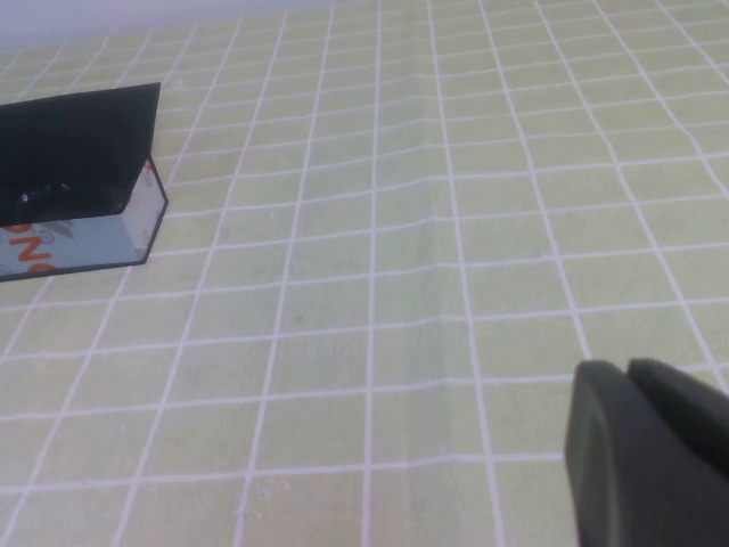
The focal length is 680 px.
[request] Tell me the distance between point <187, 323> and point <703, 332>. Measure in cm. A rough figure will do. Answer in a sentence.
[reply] The distance from point <187, 323> to point <703, 332> is 25 cm.
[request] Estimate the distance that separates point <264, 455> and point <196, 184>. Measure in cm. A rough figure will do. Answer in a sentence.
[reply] A string stretched from point <264, 455> to point <196, 184> would measure 24 cm.
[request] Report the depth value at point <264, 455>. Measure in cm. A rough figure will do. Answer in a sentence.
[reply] The camera sees point <264, 455> at a depth of 29 cm.
